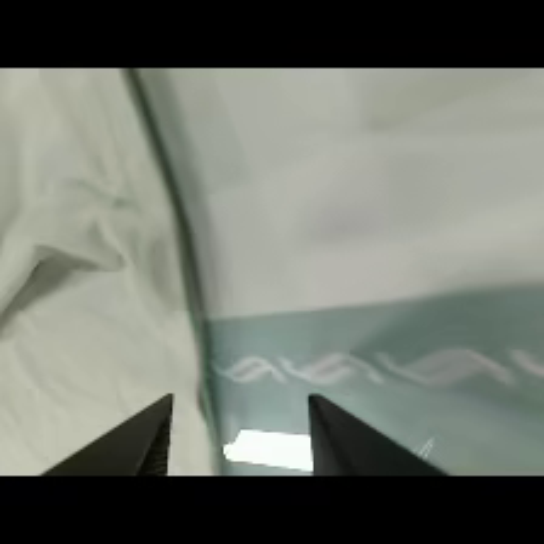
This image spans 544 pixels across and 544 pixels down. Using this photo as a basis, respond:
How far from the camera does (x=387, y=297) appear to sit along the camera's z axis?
0.157m

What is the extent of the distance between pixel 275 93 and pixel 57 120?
0.109m

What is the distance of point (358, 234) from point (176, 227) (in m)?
0.074

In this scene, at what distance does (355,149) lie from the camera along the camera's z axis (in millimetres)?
148

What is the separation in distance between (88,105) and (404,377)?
5.91 inches

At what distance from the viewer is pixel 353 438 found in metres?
0.155

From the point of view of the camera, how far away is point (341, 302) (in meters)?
0.168

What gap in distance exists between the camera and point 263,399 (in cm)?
20.8

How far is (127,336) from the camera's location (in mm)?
251

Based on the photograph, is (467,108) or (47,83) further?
(47,83)

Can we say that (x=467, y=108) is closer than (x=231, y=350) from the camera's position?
Yes

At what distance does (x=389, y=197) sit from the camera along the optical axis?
14.6 centimetres

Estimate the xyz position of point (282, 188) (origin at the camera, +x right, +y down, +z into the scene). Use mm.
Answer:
(14, -34, 167)

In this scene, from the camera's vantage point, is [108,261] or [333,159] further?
[108,261]

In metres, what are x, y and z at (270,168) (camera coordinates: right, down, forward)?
(0.010, -0.040, 0.167)

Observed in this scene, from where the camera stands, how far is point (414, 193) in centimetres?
14.1

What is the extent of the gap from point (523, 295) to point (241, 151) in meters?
0.089

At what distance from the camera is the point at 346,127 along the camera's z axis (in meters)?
0.147

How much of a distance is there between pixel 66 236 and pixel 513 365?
0.595ft

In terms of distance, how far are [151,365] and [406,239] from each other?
0.138 meters

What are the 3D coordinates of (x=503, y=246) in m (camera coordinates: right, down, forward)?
(0.063, -0.013, 0.132)
